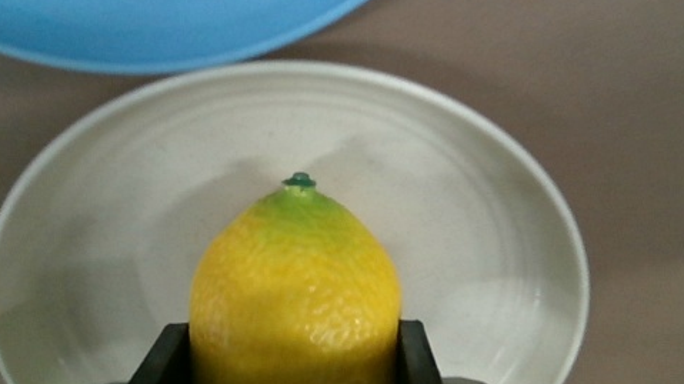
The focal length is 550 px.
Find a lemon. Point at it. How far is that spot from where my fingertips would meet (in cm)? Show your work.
Where the fingertips would meet: pixel (294, 343), depth: about 16.4 cm
Lemon: pixel (296, 313), depth: about 13.4 cm
Ahead = object depth - fingertip depth = 13.4 - 16.4 = -3.0 cm
Right of the fingertips: about 0.3 cm
Down from the fingertips: about -1.8 cm
Distance = sqrt(ahead^2 + right^2 + down^2) = sqrt((-3.0)^2 + 0.3^2 + (-1.8)^2) = 3.5 cm
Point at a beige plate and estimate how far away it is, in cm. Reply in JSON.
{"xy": [484, 211], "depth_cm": 17.5}
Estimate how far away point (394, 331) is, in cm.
14.7
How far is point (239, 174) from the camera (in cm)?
17.1
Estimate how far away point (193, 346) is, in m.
0.14
